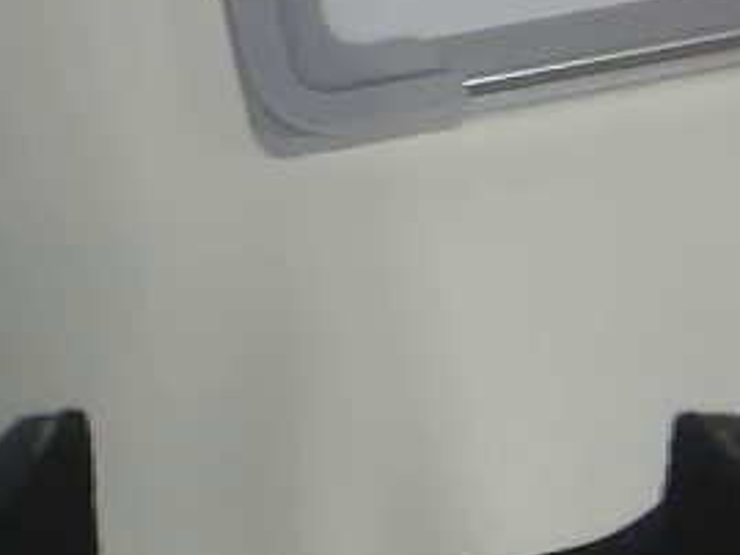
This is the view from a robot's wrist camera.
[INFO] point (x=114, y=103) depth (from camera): 306 mm
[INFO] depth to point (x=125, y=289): 299 mm
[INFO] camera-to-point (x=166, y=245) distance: 301 mm
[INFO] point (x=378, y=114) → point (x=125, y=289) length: 68 mm
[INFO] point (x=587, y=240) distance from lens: 309 mm
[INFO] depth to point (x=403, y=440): 298 mm
